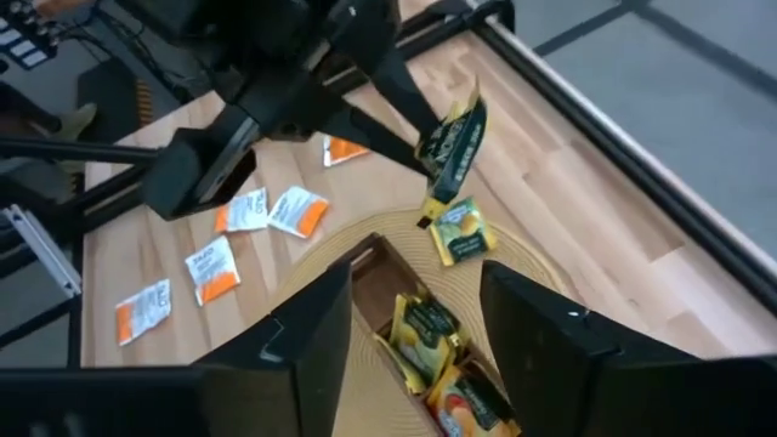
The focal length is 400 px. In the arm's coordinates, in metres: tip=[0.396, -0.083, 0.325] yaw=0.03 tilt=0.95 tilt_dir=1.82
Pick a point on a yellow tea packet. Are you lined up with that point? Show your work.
Yellow tea packet: at (465, 238)
Spot straight below the gripper: (492, 398)
Error right in the image ~ -0.012 m
Error up in the image ~ 0.182 m
Image right, in the arm's axes = (cos(yaw), sin(yaw)) = (cos(0.03), sin(0.03)) = (1.000, 0.030)
Image up, in the arm's axes = (-sin(yaw), cos(yaw)) = (-0.030, 1.000)
Move = error right * image right + error up * image up = -0.012 * (1.000, 0.030) + 0.182 * (-0.030, 1.000) = (-0.017, 0.182) m
Goal = tip + move = (0.396, -0.083) + (-0.017, 0.182) = (0.379, 0.099) m
Distance to move = sqrt((-0.017)**2 + 0.182**2) = 0.183 m
Lined up (within 0.02 m)? 0.183 >= 0.02, so no
